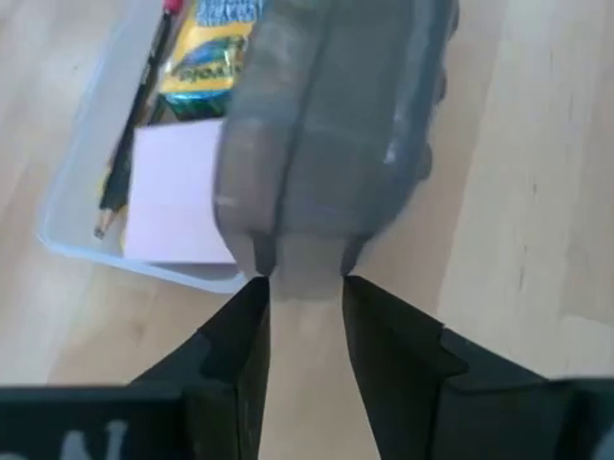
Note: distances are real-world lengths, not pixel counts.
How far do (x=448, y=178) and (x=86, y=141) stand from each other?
0.233 m

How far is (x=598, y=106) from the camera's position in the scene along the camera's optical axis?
0.199 metres

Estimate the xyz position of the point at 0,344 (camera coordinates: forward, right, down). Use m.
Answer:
(0.233, -0.186, 0.070)

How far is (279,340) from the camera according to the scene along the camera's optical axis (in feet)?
0.658

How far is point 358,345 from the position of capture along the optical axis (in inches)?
3.79

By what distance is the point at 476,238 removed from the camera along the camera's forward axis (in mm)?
194

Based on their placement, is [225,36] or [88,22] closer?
[225,36]

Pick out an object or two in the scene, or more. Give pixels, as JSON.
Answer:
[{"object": "dark pencil", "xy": [114, 192]}]

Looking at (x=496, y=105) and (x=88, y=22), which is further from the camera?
(x=88, y=22)

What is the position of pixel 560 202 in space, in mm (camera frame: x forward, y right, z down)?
(189, 110, -12)

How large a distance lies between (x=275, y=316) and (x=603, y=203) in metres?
0.152

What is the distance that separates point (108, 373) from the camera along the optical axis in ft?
0.704

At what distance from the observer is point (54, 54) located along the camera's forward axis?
1.010ft

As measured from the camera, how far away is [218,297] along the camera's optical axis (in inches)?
8.44

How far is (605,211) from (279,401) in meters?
0.164

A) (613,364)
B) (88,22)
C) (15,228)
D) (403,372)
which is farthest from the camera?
(88,22)

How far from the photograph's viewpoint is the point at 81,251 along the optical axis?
24.2 centimetres

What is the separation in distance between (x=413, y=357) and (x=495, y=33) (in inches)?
8.54
